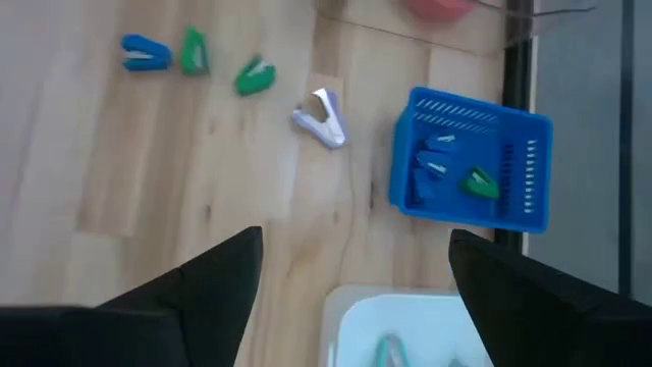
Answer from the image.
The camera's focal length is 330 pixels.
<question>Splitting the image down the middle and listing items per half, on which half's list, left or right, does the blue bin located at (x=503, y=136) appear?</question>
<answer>right</answer>
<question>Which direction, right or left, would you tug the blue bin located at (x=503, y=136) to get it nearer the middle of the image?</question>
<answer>left</answer>
